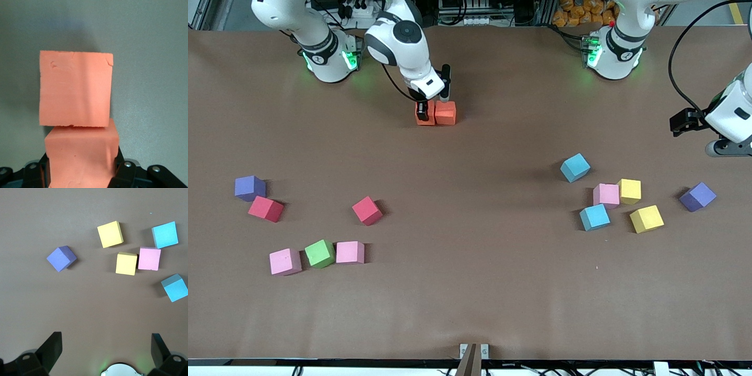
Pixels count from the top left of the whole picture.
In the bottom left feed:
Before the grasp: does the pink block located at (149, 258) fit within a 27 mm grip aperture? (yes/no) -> No
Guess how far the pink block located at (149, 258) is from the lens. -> 45.3 cm
